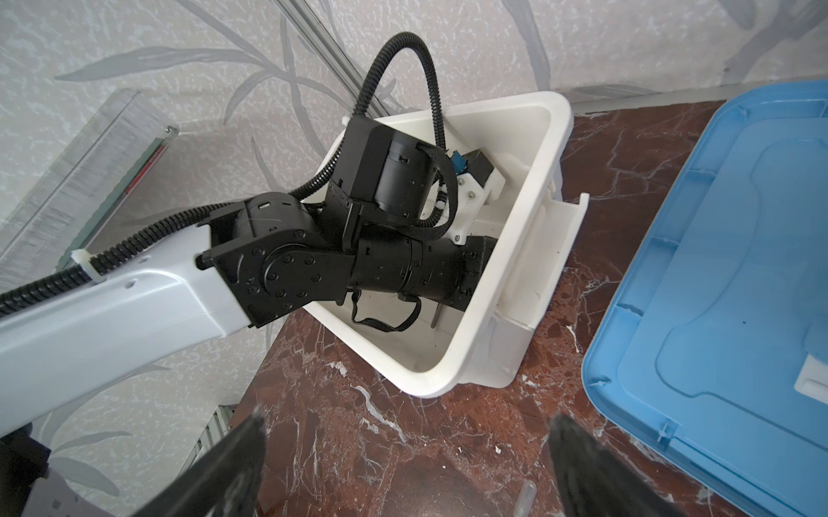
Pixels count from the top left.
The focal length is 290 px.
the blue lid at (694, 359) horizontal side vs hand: right
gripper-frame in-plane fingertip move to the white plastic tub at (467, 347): 4.1 centimeters to the right / 3.8 centimeters down
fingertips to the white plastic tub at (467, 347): 9.5 centimeters
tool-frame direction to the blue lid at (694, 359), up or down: down
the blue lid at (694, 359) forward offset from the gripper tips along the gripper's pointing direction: 11.5 centimeters
